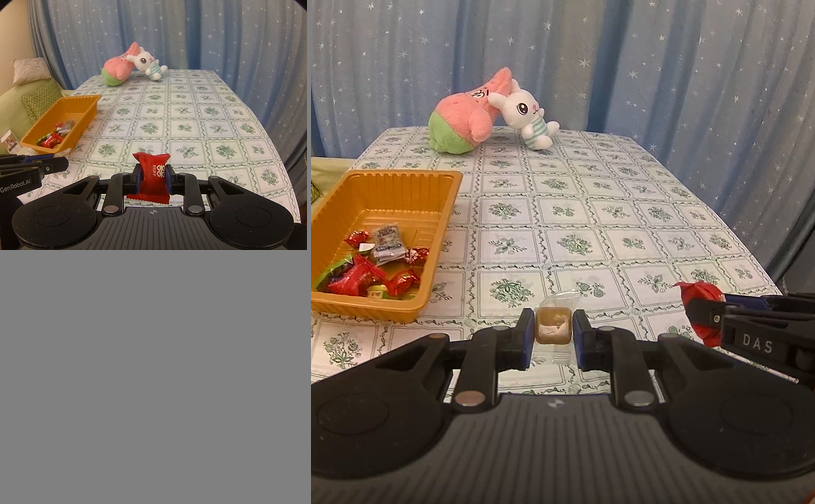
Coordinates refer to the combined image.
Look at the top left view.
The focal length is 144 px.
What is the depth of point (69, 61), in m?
1.13
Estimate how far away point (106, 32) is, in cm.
83.2
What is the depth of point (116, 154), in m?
0.35
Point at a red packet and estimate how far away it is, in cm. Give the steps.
Location: (153, 177)
Opposite edges: (147, 201), (152, 154)
Span in the image = sqrt((152 - 147)^2 + (201 - 154)^2) = 47 px
Physical span ≈ 4.7 cm
Depth = focal length * physical span / span in the image = 144 * 4.7 / 47 = 14.4 cm
